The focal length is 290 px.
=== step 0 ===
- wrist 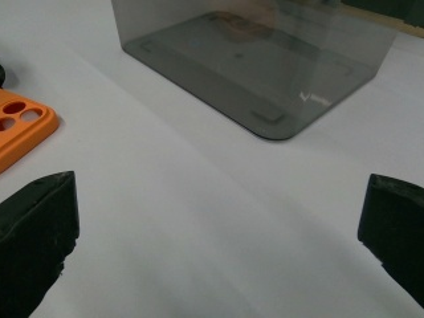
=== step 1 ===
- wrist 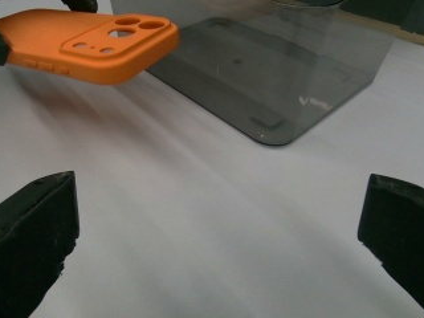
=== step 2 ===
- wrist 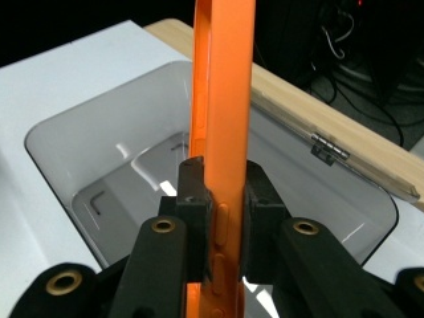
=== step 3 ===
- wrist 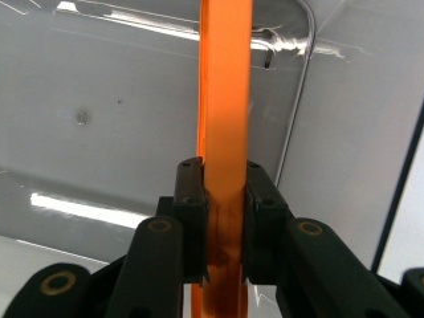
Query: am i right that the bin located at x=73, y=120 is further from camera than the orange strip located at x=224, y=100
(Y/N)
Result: Y
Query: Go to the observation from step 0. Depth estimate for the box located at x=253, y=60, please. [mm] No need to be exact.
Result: 190
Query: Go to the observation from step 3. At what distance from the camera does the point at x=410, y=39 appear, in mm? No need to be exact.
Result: 148
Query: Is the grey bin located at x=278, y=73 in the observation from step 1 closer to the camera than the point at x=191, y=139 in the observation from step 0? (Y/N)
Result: Y
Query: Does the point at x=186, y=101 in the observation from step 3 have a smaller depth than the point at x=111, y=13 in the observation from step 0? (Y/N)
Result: Y
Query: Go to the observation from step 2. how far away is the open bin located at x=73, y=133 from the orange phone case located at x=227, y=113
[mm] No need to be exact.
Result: 218
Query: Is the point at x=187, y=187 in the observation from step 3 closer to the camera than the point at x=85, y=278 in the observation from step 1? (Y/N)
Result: Y
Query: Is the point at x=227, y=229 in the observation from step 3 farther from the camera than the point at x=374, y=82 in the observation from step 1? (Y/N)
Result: N
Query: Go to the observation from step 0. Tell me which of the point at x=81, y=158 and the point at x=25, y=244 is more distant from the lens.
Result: point at x=81, y=158
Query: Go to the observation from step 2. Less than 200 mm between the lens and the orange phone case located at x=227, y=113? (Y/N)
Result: Y
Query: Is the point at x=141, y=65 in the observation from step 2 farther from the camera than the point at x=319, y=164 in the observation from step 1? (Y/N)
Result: Y
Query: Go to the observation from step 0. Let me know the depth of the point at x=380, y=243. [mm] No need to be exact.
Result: 84
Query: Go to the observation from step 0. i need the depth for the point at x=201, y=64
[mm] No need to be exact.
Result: 228
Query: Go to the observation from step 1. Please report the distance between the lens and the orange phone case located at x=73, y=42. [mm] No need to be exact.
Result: 158
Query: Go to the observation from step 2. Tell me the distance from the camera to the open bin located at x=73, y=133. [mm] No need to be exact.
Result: 253
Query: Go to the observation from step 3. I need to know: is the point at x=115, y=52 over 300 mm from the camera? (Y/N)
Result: N
